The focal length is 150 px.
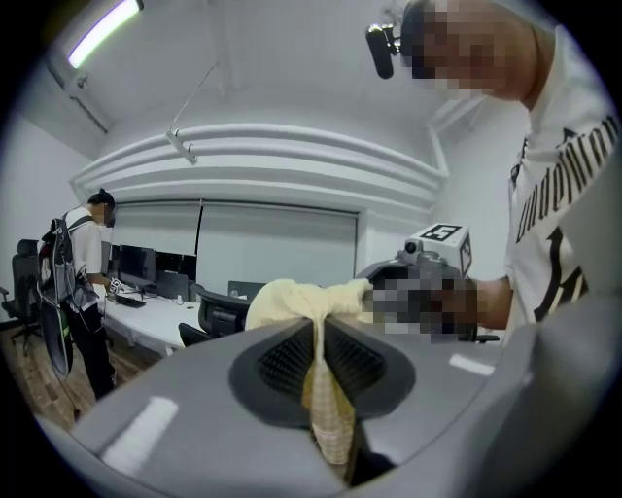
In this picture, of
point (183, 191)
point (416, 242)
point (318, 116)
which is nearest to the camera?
point (416, 242)

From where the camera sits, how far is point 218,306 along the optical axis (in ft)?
0.90

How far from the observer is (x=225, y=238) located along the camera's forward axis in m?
1.39

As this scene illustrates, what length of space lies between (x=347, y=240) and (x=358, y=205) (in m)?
0.39

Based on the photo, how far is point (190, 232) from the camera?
4.381 feet

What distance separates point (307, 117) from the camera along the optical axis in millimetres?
1302

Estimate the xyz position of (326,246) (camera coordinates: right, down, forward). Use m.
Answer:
(0.144, -0.006, 1.547)

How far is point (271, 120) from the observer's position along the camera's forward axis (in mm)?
1238

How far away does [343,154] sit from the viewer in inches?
40.35

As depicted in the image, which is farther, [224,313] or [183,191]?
[183,191]

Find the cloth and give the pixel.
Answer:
(322, 389)

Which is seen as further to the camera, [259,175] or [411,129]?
[411,129]

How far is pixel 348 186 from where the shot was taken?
4.484ft

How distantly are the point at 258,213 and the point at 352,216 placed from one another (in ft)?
3.36

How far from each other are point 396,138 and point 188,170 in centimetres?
240.2

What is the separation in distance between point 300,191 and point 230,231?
0.82 meters

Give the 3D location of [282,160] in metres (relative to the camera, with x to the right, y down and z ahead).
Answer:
(-0.271, -0.775, 1.194)

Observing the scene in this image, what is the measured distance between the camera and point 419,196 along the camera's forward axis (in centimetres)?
141.1
